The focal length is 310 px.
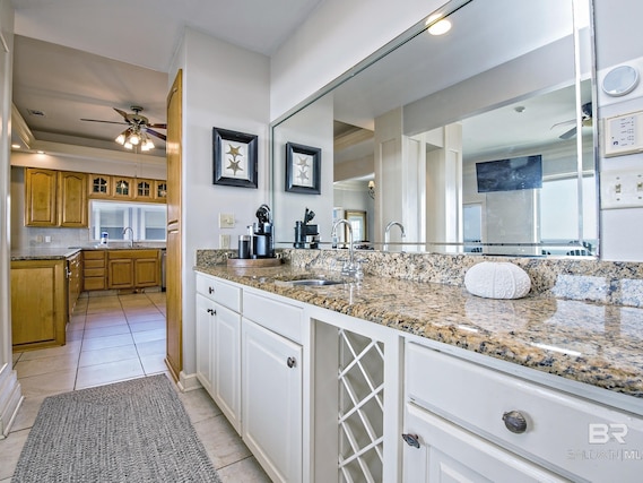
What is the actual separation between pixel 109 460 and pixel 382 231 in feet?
5.64

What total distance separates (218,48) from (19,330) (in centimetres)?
303

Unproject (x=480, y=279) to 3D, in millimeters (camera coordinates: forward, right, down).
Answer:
(989, 499, 121)

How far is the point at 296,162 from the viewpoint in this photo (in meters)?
2.39

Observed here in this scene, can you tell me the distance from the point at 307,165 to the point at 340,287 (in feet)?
4.47

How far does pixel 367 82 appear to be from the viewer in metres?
1.74

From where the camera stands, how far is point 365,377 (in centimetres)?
105

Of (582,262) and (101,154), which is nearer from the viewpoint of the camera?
(582,262)

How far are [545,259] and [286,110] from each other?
6.39 feet

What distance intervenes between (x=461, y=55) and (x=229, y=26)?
1648mm

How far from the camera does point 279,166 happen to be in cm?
252

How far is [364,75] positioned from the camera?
1.74 m

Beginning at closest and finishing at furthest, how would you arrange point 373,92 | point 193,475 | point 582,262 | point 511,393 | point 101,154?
point 511,393 → point 582,262 → point 193,475 → point 373,92 → point 101,154

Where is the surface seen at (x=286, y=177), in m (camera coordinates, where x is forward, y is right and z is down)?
(2.48, -0.28, -0.51)

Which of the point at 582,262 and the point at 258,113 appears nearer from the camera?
the point at 582,262

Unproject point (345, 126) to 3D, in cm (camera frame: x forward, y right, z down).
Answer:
(192, 14, -71)

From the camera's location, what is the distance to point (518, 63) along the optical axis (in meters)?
1.14

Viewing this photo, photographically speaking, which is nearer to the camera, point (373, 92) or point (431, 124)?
point (431, 124)

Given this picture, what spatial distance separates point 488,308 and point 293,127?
6.49 feet

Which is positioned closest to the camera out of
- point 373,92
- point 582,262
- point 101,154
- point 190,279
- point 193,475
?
point 582,262

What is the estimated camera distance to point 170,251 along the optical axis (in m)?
2.52

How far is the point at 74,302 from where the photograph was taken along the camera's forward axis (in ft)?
13.9

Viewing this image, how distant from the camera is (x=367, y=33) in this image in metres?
1.63
